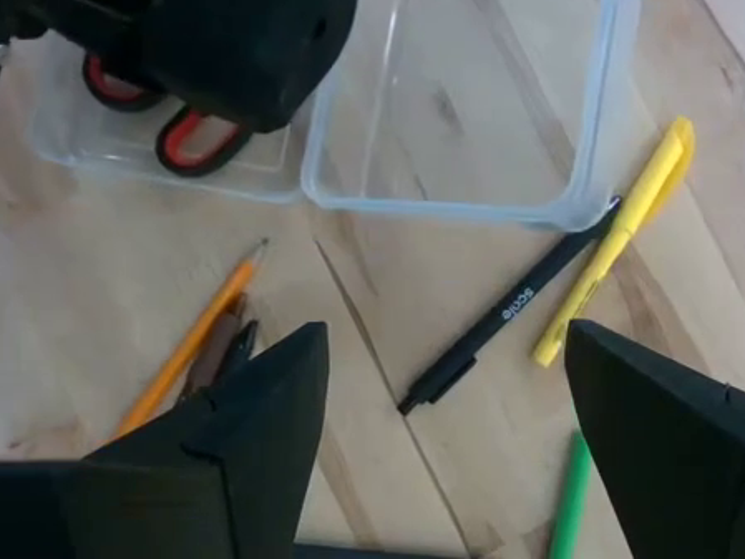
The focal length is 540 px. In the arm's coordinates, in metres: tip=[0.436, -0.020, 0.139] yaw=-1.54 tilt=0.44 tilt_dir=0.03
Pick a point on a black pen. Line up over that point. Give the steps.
Black pen: at (457, 360)
Spot straight below the gripper: (429, 324)
Gap right in the image: about 0.013 m
Gap up in the image: about -0.016 m
Image right, in the arm's axes = (cos(yaw), sin(yaw)) = (cos(-1.54), sin(-1.54)) = (0.031, -1.000)
Image up, in the arm's axes = (-sin(yaw), cos(yaw)) = (1.000, 0.031)
Move = gap right * image right + gap up * image up = 0.013 * (0.031, -1.000) + (-0.016) * (1.000, 0.031) = (-0.016, -0.013) m
New position = tip + move = (0.436, -0.020) + (-0.016, -0.013) = (0.420, -0.033) m
Length of the move = sqrt((-0.016)^2 + (-0.013)^2) = 0.021 m
Lined up before moving (within 0.02 m)? 0.021 >= 0.02, so no
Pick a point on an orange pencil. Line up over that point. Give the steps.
Orange pencil: at (148, 402)
Spot straight below the gripper: (429, 324)
Gap right in the image: about -0.128 m
Gap up in the image: about -0.035 m
Image right, in the arm's axes = (cos(yaw), sin(yaw)) = (cos(-1.54), sin(-1.54)) = (0.031, -1.000)
Image up, in the arm's axes = (-sin(yaw), cos(yaw)) = (1.000, 0.031)
Move = gap right * image right + gap up * image up = -0.128 * (0.031, -1.000) + (-0.035) * (1.000, 0.031) = (-0.039, 0.127) m
New position = tip + move = (0.436, -0.020) + (-0.039, 0.127) = (0.397, 0.107) m
Length of the move = sqrt((-0.039)^2 + 0.127^2) = 0.133 m
Lined up before moving (within 0.02 m)? 0.133 >= 0.02, so no
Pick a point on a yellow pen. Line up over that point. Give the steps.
Yellow pen: at (661, 178)
Spot straight below the gripper: (429, 324)
Gap right in the image: about 0.111 m
Gap up in the image: about 0.071 m
Image right, in the arm's axes = (cos(yaw), sin(yaw)) = (cos(-1.54), sin(-1.54)) = (0.031, -1.000)
Image up, in the arm's axes = (-sin(yaw), cos(yaw)) = (1.000, 0.031)
Move = gap right * image right + gap up * image up = 0.111 * (0.031, -1.000) + 0.071 * (1.000, 0.031) = (0.074, -0.109) m
New position = tip + move = (0.436, -0.020) + (0.074, -0.109) = (0.510, -0.129) m
Length of the move = sqrt(0.074^2 + (-0.109)^2) = 0.132 m
Lined up before moving (within 0.02 m)? 0.132 >= 0.02, so no
